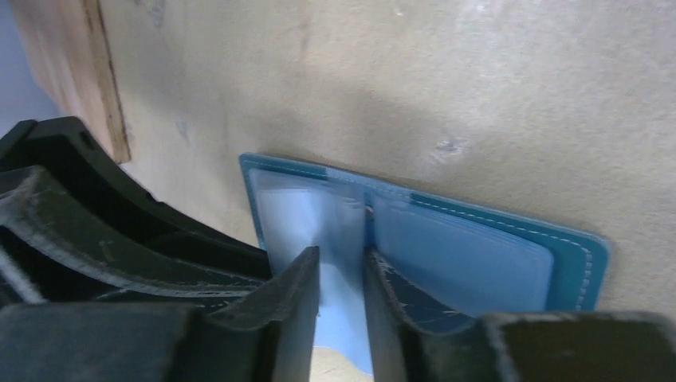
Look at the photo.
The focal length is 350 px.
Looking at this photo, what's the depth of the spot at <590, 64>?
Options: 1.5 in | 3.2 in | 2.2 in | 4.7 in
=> 3.2 in
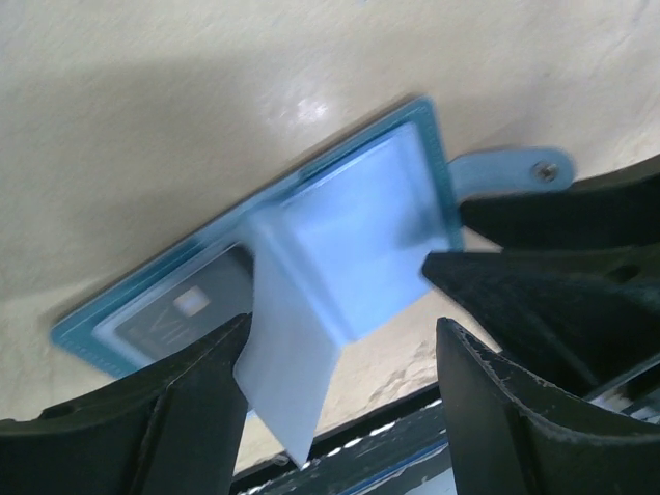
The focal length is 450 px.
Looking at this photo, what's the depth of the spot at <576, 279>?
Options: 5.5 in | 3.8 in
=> 5.5 in
